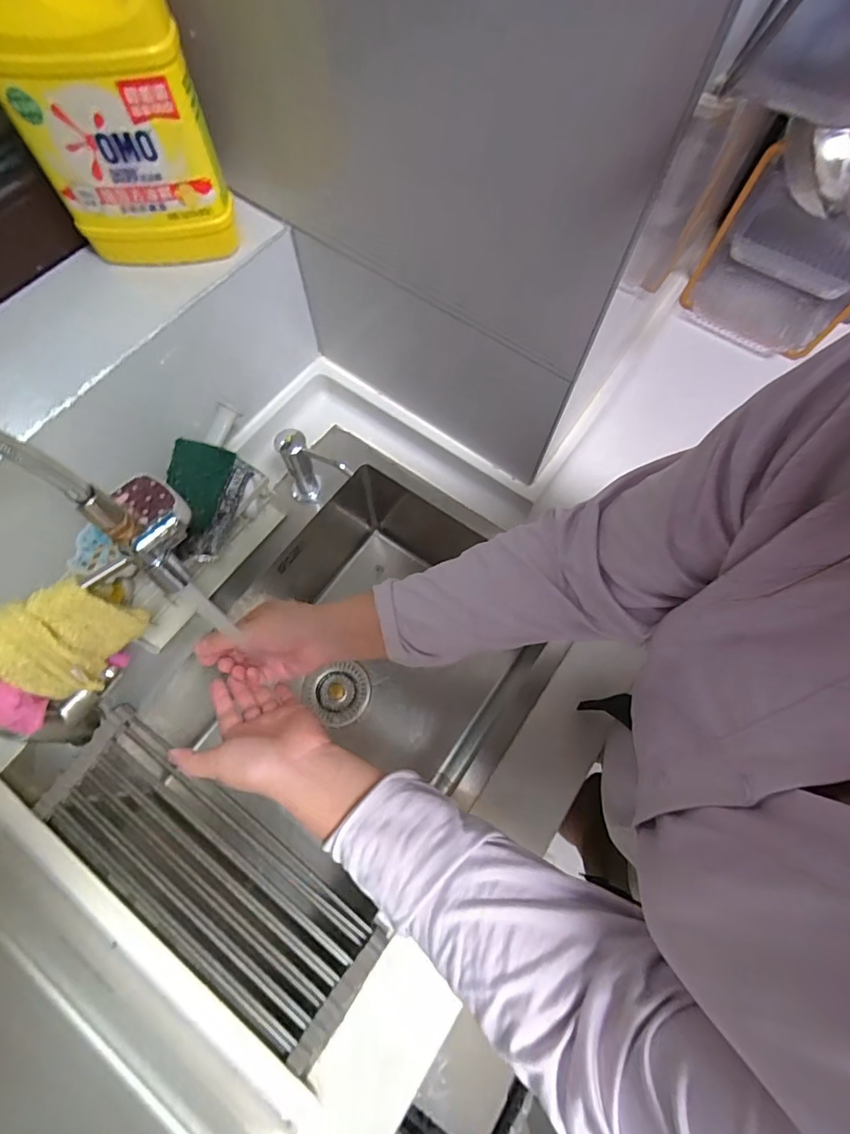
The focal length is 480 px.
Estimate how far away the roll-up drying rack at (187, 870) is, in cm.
49.4
